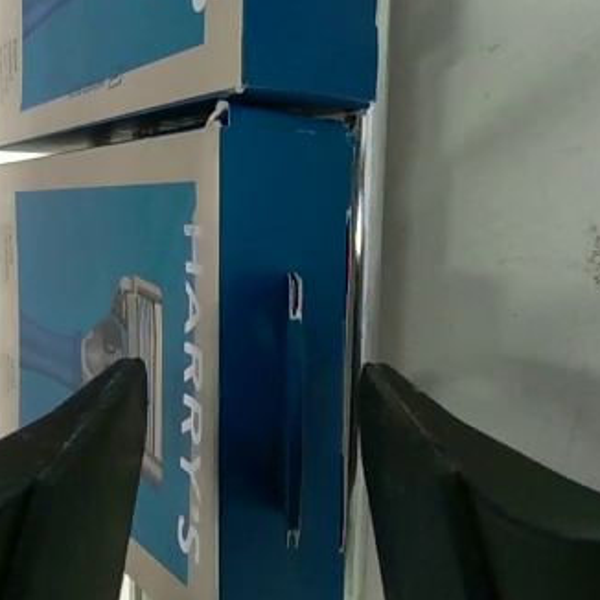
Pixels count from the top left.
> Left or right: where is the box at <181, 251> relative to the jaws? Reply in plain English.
Looks like left.
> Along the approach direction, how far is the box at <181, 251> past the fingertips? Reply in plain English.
Something like 0.023 meters.
